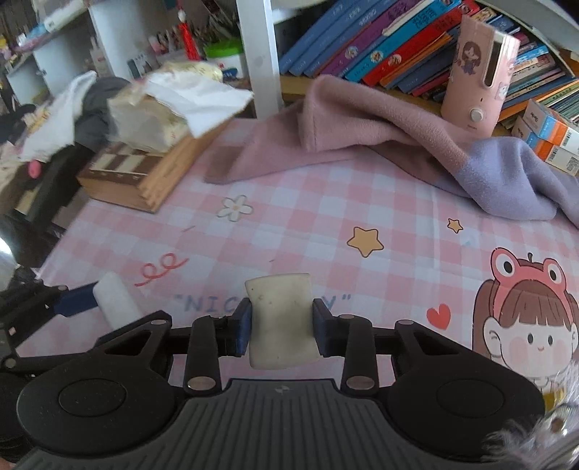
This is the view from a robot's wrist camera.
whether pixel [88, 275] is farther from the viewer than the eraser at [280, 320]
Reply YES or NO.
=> YES
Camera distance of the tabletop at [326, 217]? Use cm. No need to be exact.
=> About 28 centimeters from the camera.
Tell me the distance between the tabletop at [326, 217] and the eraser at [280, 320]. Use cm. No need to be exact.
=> Close to 16 centimeters.
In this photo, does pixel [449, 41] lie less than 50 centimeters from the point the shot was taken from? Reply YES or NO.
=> YES
